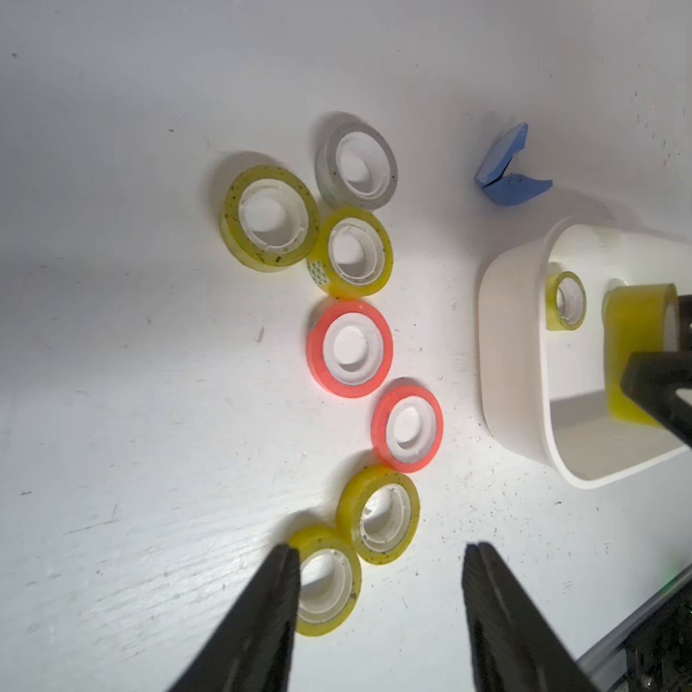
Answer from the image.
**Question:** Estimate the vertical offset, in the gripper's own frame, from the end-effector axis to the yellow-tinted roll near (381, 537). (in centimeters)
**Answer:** down 11 cm

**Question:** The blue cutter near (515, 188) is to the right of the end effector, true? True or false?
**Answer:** true

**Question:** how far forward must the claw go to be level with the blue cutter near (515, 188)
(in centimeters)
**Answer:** about 24 cm

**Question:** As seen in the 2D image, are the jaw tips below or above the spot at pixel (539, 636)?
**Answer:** above

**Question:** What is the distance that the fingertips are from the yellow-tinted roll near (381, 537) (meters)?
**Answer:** about 0.15 m

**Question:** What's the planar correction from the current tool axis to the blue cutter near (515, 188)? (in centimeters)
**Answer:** right 10 cm, then up 5 cm

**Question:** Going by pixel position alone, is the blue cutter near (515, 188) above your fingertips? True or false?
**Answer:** true

